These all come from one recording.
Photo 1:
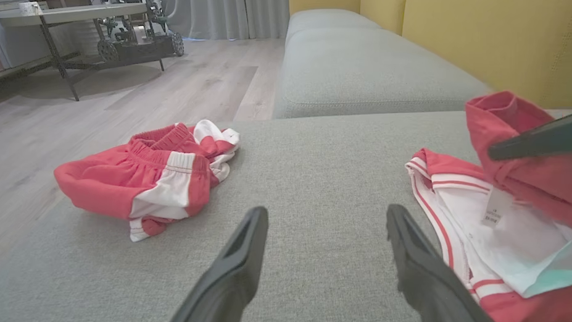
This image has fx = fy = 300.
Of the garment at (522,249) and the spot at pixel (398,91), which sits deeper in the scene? the spot at pixel (398,91)
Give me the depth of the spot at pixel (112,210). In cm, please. 26.3 centimetres
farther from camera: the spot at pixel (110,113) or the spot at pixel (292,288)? the spot at pixel (110,113)
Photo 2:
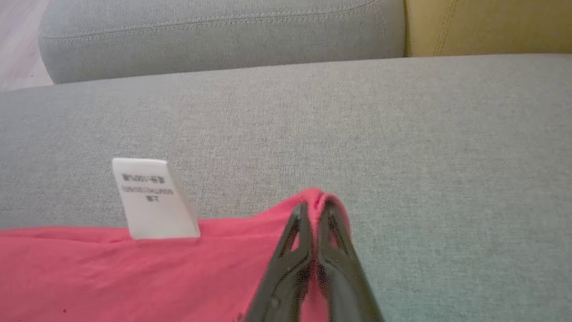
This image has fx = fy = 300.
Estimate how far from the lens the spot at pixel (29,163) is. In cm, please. 26.6 centimetres
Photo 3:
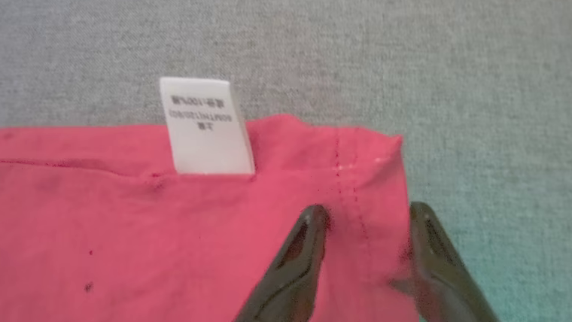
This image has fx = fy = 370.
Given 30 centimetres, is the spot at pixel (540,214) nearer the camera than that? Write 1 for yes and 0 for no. 1
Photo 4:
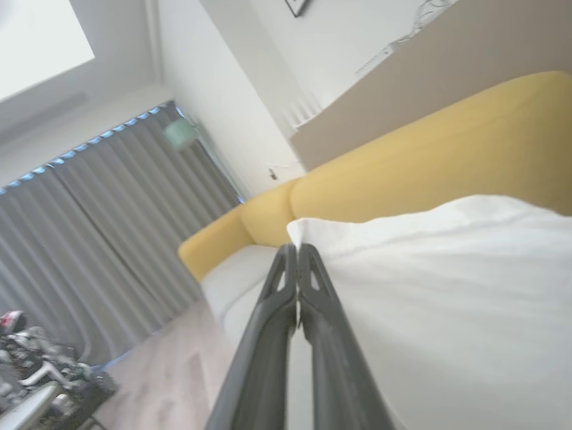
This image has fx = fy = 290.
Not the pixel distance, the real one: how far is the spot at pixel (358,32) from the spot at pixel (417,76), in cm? 55.6 centimetres
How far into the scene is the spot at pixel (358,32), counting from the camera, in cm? 133.0 centimetres
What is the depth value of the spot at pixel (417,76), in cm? 95.0 centimetres
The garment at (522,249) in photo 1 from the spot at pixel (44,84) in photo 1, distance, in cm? 281.9 centimetres
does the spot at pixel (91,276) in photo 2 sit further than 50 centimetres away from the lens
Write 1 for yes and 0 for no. 0
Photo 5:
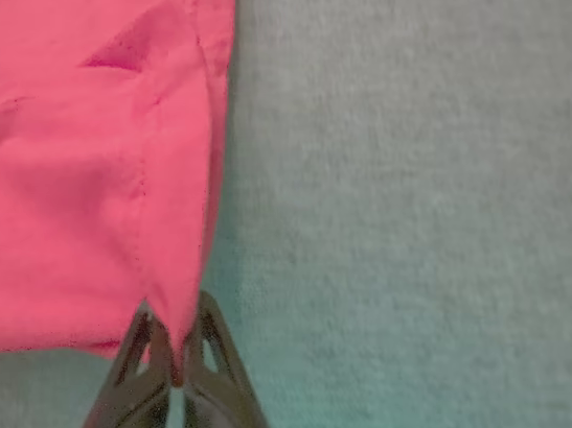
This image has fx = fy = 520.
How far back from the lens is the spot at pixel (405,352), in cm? 13.8 centimetres
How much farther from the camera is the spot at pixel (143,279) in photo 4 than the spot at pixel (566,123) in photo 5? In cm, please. 297.1 centimetres
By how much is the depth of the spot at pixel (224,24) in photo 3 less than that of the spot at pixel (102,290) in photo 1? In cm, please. 8.5 centimetres
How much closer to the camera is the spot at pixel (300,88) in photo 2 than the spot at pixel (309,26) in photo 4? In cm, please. 126.4 centimetres
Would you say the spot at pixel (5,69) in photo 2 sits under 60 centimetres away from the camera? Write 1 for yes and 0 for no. 0
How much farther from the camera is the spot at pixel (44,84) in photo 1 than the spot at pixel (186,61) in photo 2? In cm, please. 180.8 centimetres
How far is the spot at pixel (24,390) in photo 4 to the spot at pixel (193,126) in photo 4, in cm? 267.5 centimetres
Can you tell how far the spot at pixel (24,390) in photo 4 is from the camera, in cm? 198.3 centimetres
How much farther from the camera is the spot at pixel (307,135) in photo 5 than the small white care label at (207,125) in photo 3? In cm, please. 4.9 centimetres
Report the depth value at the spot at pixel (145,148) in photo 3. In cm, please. 13.5 centimetres
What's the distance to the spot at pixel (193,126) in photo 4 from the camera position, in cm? 329.7 centimetres
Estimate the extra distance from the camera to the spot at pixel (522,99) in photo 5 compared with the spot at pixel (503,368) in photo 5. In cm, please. 3.5 centimetres
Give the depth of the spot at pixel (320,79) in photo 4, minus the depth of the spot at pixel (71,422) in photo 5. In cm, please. 157.9 centimetres
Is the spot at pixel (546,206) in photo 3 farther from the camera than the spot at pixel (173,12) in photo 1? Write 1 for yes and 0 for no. 0
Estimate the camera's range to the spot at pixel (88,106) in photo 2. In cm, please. 29.4 centimetres
